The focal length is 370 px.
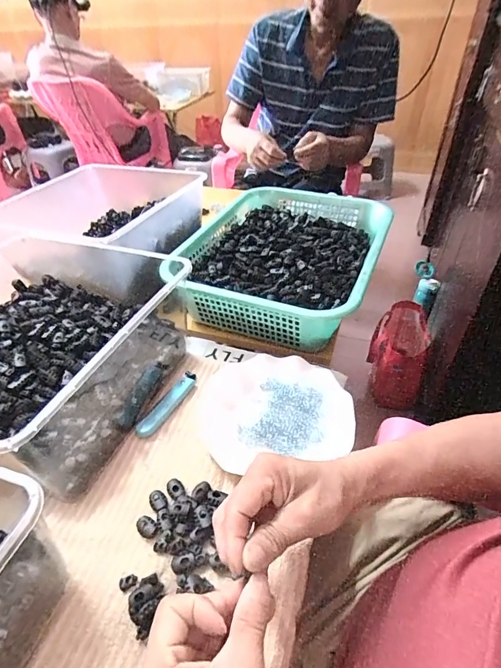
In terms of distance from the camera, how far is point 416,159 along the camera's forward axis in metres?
2.401

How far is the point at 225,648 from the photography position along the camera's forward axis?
218mm

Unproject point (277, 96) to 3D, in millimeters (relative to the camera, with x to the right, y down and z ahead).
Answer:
(83, -715, 1158)

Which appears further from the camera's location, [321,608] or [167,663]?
[321,608]

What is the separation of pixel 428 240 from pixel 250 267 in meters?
1.277

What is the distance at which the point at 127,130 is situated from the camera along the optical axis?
1.858m

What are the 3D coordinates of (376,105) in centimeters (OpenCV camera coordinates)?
(42.3, -75.8, 127.7)

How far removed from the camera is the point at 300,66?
3.472 ft

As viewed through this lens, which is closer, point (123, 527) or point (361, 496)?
point (361, 496)

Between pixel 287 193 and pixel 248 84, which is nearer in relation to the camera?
pixel 287 193

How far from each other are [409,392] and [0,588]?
0.976 meters

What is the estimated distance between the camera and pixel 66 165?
2.469 m

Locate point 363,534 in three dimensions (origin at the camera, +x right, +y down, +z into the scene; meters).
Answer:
(0.123, 0.218, 0.393)

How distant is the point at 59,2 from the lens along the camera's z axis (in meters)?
1.538

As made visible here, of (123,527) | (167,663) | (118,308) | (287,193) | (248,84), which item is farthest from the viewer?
(248,84)

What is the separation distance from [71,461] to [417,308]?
1.025 m

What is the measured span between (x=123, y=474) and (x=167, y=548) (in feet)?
0.339

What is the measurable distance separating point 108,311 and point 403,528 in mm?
458

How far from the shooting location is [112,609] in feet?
1.028

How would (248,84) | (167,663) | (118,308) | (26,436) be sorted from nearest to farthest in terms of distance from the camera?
1. (167,663)
2. (26,436)
3. (118,308)
4. (248,84)

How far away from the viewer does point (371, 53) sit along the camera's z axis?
3.496 ft

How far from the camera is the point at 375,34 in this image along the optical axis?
99.3 centimetres

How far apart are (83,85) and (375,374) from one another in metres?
1.705
